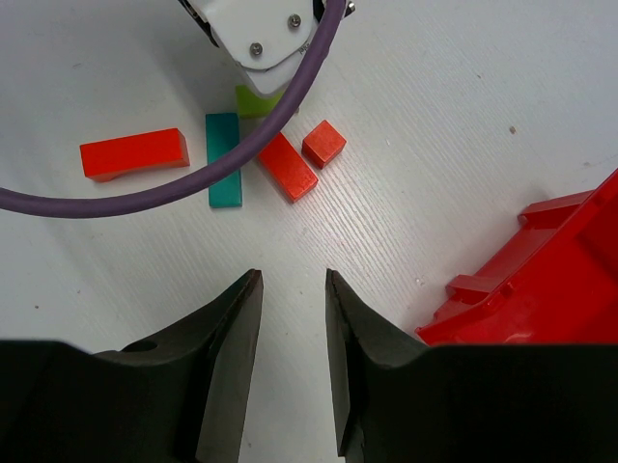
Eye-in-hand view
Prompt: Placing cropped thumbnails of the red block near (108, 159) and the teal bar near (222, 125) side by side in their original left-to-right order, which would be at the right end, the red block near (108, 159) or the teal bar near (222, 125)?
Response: the teal bar

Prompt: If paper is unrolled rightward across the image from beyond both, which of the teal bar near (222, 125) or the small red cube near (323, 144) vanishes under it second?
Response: the small red cube

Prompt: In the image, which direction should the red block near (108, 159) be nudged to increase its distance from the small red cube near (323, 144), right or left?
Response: left

